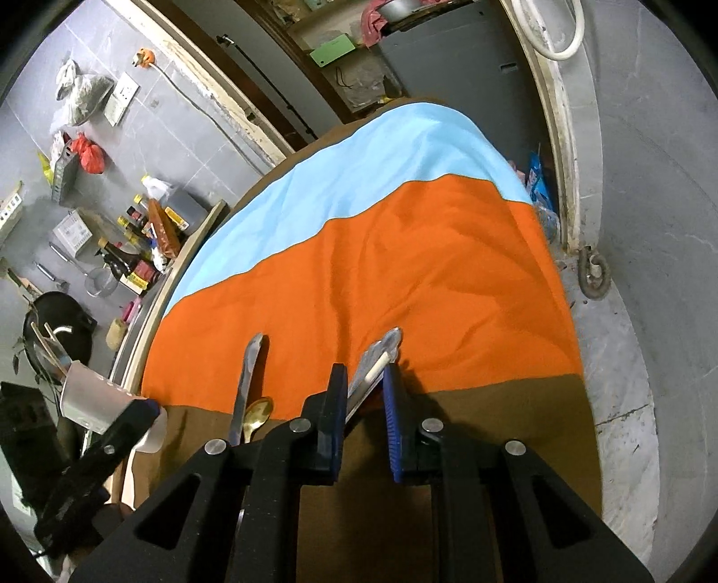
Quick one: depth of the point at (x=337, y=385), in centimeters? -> 10.3cm.
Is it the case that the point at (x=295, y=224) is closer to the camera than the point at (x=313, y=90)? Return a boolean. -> True
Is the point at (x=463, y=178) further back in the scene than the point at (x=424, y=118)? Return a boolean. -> False
